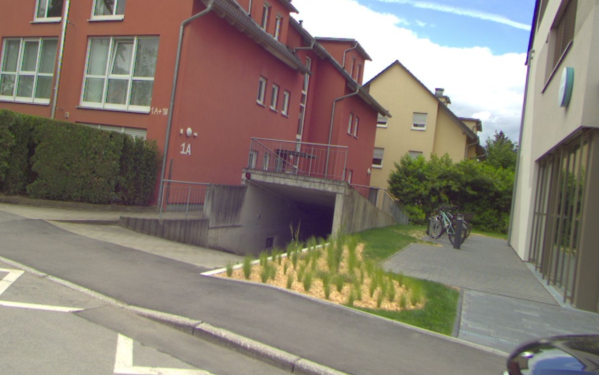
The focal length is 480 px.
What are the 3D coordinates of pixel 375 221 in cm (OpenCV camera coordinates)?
(269, 118, 1749)

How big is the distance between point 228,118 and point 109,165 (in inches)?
200

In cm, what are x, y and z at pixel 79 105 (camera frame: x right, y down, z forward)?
(-708, -251, 1454)

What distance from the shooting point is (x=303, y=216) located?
19447mm

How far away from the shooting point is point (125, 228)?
34.2ft

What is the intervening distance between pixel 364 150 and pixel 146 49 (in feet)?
52.1

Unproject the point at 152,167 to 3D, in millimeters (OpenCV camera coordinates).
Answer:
(-4132, -547, 13023)

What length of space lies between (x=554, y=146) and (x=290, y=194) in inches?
313

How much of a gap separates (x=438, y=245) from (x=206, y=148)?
25.3 feet

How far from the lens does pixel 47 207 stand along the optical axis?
399 inches

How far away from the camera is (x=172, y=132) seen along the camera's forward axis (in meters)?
13.1

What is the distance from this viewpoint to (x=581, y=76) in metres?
8.31

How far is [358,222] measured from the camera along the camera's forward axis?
49.7 feet

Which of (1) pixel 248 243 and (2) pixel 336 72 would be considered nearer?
(1) pixel 248 243

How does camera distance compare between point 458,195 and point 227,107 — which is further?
point 458,195

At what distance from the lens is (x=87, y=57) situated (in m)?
14.6

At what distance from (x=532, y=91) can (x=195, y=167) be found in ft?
39.7

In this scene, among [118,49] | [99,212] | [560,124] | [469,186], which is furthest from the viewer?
[469,186]

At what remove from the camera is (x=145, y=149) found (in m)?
12.8

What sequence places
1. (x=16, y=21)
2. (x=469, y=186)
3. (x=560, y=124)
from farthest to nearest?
(x=469, y=186) → (x=16, y=21) → (x=560, y=124)

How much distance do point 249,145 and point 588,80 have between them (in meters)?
11.5

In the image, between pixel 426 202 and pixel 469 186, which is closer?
pixel 469 186

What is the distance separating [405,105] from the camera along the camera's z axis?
1348 inches
